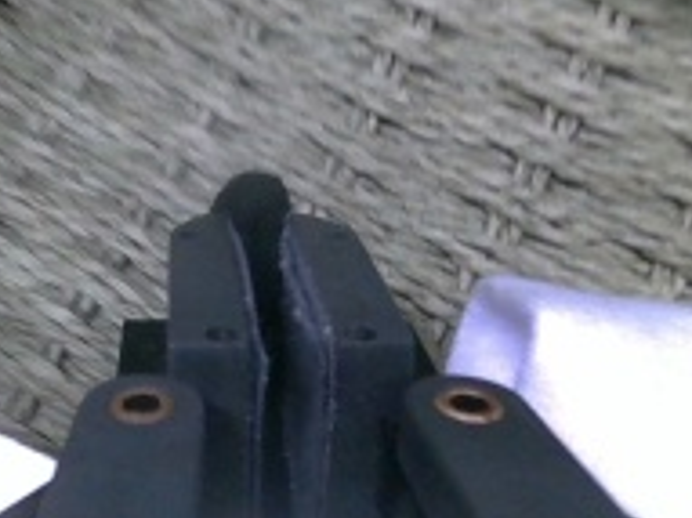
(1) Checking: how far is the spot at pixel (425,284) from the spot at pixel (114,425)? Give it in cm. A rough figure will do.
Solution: 8 cm
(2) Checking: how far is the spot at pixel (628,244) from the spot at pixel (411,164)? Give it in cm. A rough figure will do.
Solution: 4 cm
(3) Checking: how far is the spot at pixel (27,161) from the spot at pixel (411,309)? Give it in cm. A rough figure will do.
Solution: 7 cm
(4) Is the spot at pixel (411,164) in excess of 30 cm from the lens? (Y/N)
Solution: N
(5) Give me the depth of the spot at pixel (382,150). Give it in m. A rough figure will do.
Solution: 0.14 m
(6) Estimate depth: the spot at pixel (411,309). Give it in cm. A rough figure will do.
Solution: 13 cm
